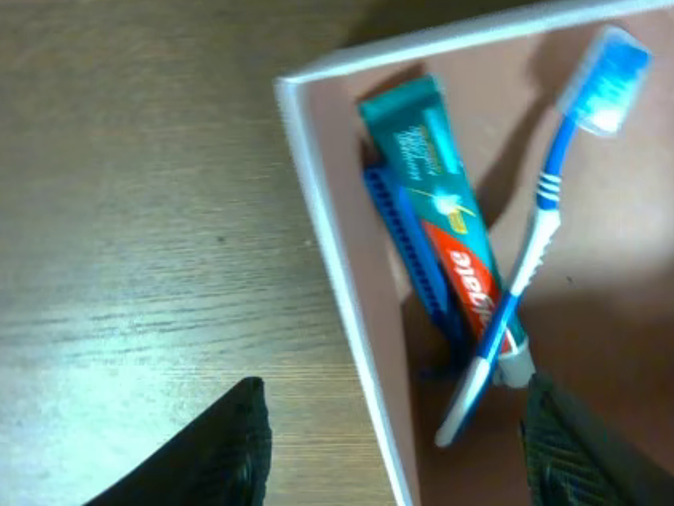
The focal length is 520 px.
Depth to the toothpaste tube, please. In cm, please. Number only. 20.7
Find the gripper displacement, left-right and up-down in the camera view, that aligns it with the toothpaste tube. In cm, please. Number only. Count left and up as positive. [-0.2, 1.9]
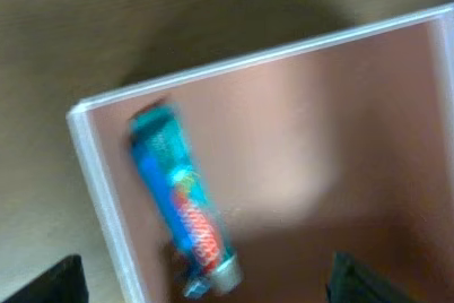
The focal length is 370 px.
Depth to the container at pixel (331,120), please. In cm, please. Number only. 27.6
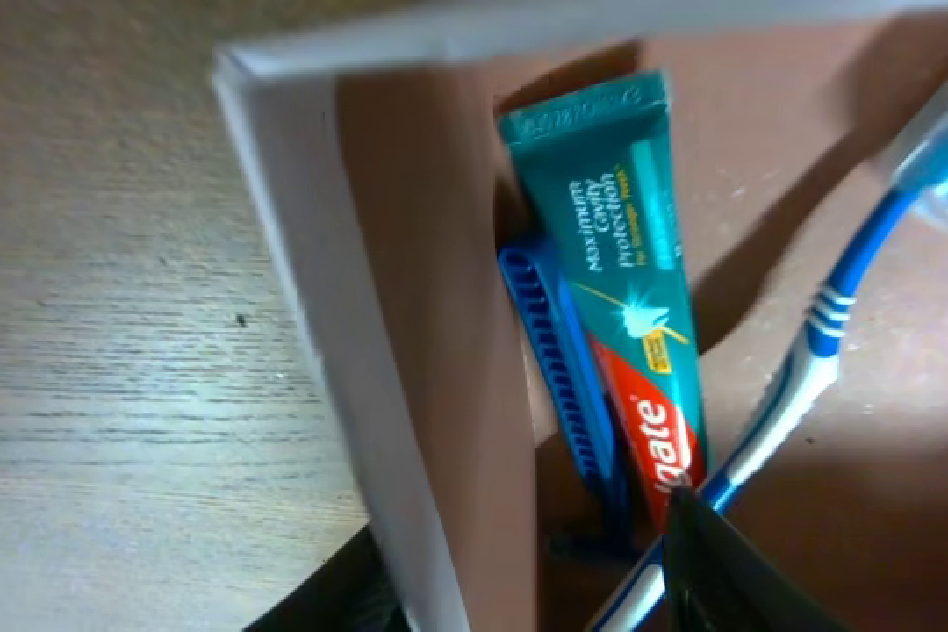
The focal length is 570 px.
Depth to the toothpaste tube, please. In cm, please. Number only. 11.5
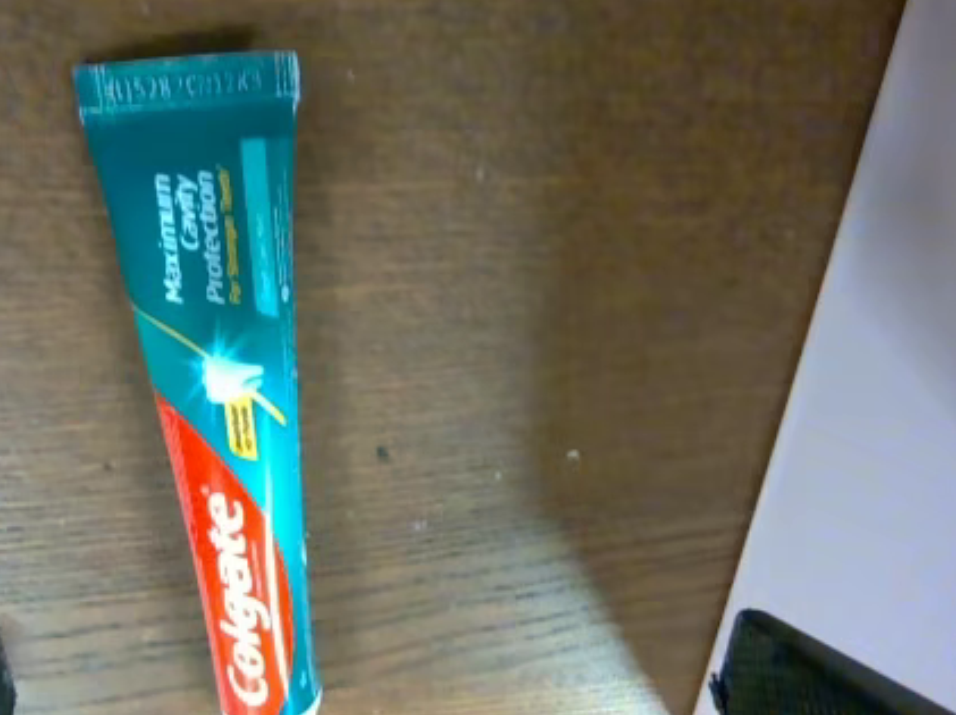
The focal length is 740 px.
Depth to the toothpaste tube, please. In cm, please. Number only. 11.2
